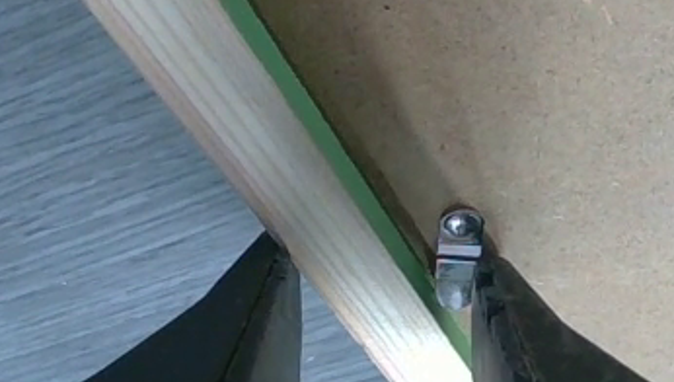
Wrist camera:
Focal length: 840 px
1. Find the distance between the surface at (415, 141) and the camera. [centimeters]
13.0 cm
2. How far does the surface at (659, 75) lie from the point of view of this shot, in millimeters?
118 mm
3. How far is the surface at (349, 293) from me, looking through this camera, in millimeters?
143 mm
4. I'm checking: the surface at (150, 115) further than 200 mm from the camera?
No
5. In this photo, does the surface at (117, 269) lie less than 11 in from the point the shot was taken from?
Yes
